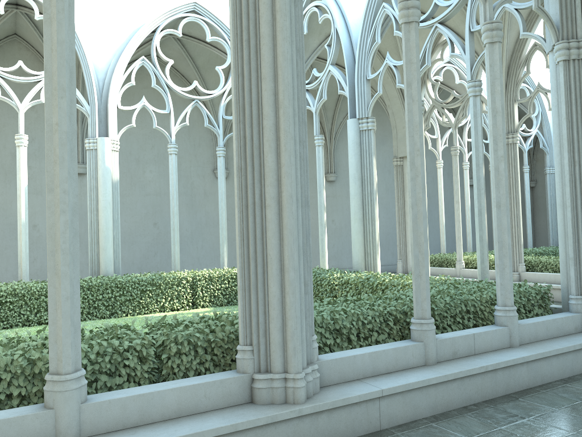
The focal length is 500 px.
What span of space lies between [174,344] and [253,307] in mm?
732

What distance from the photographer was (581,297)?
20.9ft

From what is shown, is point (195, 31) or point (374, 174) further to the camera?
point (195, 31)

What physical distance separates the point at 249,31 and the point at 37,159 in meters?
12.8

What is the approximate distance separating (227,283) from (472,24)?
7.55 metres

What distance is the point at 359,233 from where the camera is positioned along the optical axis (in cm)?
1037

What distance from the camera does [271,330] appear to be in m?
4.06

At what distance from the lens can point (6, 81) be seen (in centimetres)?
1450

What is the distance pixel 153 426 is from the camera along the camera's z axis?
3.60m

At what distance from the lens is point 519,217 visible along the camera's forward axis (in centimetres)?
1261

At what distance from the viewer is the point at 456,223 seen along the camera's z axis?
14.3 meters

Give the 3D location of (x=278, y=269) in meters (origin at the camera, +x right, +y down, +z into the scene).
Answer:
(-0.10, 0.42, 4.07)

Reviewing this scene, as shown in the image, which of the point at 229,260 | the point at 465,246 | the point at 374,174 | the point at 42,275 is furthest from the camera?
the point at 465,246

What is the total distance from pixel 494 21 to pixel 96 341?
5353mm

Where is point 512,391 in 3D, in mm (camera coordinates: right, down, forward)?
(2267, 1772, 5162)

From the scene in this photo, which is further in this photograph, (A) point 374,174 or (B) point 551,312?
(A) point 374,174

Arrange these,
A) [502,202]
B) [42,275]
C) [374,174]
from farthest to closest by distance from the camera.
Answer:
[42,275], [374,174], [502,202]

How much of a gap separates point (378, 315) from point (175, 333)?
7.19 feet

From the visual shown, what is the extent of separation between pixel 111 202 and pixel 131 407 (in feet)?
28.3

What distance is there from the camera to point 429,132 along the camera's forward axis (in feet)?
74.5

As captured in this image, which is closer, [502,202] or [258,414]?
[258,414]

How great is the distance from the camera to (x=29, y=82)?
11078 millimetres

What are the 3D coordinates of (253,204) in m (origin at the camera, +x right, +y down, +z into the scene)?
(-0.31, -0.11, 4.13)
